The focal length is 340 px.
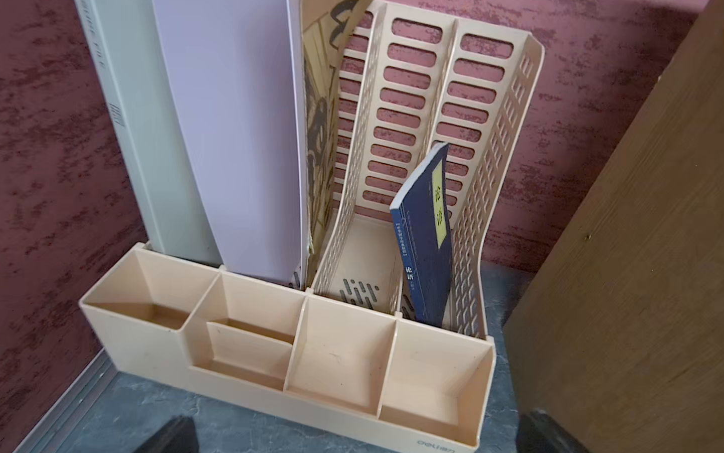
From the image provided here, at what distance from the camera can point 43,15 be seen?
249 millimetres

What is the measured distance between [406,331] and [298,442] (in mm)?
132

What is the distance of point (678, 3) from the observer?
34.0cm

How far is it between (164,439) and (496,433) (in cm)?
33.1

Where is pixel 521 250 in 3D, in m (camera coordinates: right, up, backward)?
(0.247, -0.036, -0.527)

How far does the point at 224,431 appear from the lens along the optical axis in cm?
28.6

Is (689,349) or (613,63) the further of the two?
(613,63)

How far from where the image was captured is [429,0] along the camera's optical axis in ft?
1.25

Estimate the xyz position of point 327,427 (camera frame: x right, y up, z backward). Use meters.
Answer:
(-0.031, -0.165, -0.291)

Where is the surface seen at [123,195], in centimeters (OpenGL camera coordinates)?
(-25.4, 3.1, -35.8)

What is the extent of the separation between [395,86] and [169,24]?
0.916ft

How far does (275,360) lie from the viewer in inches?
11.73

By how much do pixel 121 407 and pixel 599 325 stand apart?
0.40 meters

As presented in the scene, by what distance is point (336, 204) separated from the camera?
1.582 feet

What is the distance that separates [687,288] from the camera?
0.635ft

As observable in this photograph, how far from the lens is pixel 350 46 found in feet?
1.38

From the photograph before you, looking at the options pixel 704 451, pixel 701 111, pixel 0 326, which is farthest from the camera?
pixel 0 326

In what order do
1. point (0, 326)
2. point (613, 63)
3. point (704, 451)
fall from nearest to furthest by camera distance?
point (704, 451)
point (0, 326)
point (613, 63)

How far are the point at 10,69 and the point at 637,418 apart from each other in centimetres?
46.5

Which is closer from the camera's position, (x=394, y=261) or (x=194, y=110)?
(x=194, y=110)

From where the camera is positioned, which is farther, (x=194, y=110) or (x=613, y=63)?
(x=613, y=63)

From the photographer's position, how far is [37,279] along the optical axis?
11.11 inches

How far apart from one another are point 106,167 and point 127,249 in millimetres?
94
